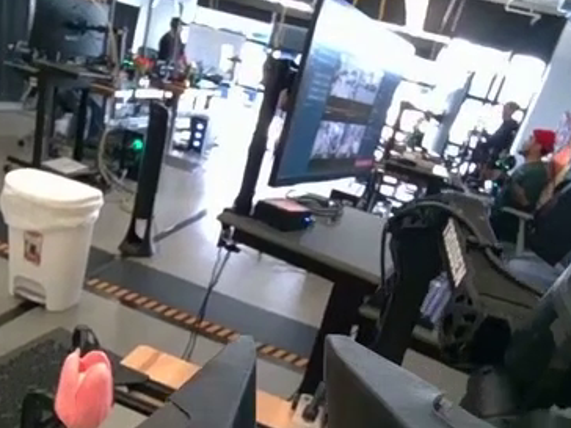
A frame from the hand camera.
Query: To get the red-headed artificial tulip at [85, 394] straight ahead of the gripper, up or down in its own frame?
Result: To aim directly at the red-headed artificial tulip at [85, 394], the end effector must shift, in its own frame, down.
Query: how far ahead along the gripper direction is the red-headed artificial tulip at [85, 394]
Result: Along where the gripper points, the separation between its tips and the red-headed artificial tulip at [85, 394] is 140 mm.
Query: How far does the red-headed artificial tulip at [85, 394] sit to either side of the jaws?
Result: The left/right gap between the gripper fingers and the red-headed artificial tulip at [85, 394] measures 97 mm left.
